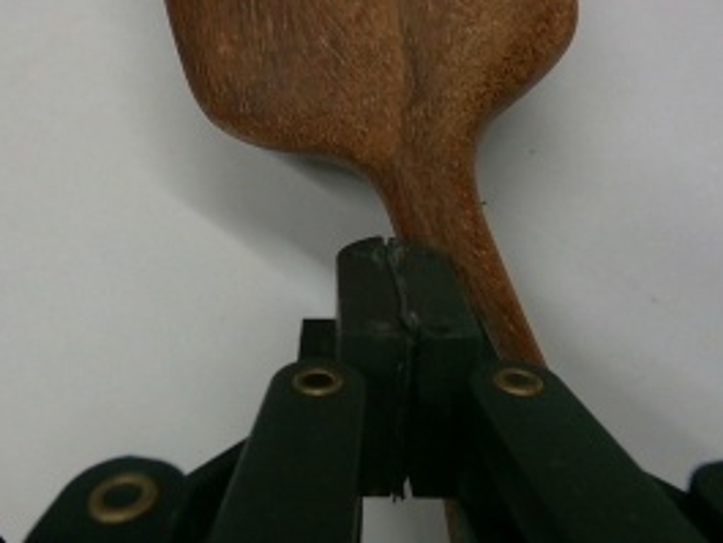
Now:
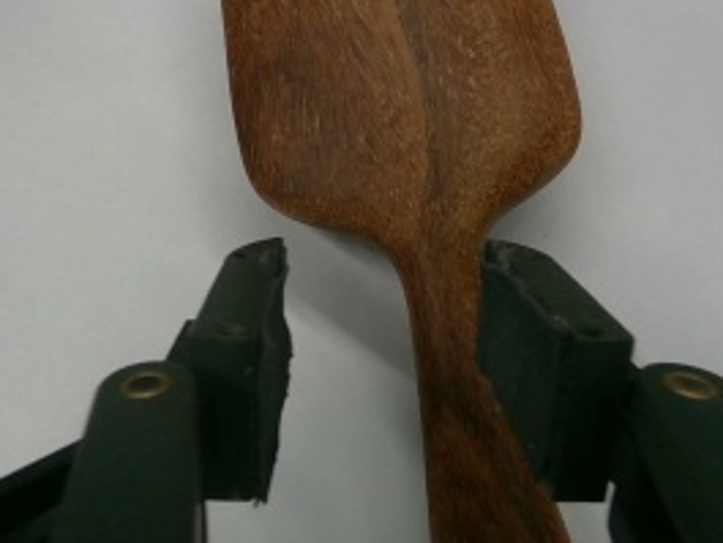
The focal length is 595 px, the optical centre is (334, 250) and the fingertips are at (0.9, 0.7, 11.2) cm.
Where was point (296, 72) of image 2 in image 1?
out of view
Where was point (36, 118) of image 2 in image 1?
out of view
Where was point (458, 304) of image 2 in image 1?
[452, 224]
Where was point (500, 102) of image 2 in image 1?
out of view
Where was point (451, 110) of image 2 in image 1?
out of view
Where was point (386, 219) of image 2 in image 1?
[361, 133]
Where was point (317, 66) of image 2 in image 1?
out of view
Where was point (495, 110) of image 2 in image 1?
out of view
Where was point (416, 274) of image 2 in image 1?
[401, 193]
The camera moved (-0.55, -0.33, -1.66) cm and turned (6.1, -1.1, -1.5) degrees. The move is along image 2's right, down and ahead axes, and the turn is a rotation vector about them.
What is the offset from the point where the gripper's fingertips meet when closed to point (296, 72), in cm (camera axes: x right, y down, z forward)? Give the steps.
Match in image 1: out of view, so can't triangulate
Depth ≈ 13.8 cm
Right of the camera = (x − centre x) × depth ÷ focal length = (296 − 334) × 13.8 ÷ 595 = -0.9 cm
Down from the camera = (y − centre y) × depth ÷ focal length = (72 − 250) × 13.8 ÷ 595 = -4.1 cm
Offset = (right, down, depth) − fingertips = (-0.9, -4.1, 13.8) − (0.9, 0.7, 11.2) = (-1.8, -4.8, 2.6) cm
Would closing now pinch that exact spot? no
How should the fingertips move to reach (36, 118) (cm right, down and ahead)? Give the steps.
Match in image 1: out of view, so can't triangulate
Depth ≈ 19.3 cm
Right of the camera = (x − centre x) × depth ÷ focal length = (36 − 334) × 19.3 ÷ 595 = -9.7 cm
Down from the camera = (y − centre y) × depth ÷ focal length = (118 − 250) × 19.3 ÷ 595 = -4.3 cm
Offset = (right, down, depth) − fingertips = (-9.7, -4.3, 19.3) − (0.9, 0.7, 11.2) = (-10.6, -5.0, 8.1) cm
Would closing now pinch that exact spot? no
